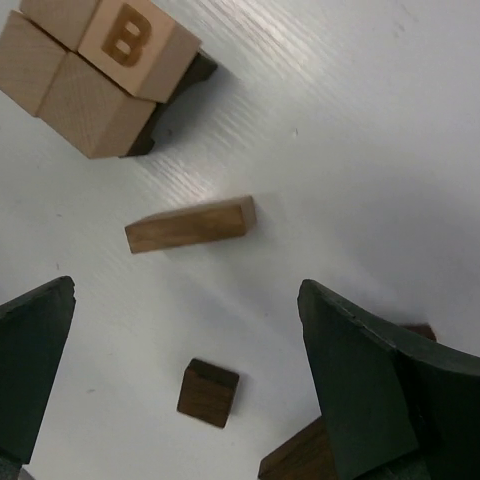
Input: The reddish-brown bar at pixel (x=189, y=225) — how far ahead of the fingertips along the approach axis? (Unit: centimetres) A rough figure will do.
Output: 4cm
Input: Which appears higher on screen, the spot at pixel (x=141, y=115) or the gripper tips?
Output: the spot at pixel (x=141, y=115)
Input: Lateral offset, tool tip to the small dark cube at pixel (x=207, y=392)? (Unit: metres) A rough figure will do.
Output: right: 0.01m
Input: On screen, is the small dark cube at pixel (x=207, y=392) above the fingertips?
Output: no
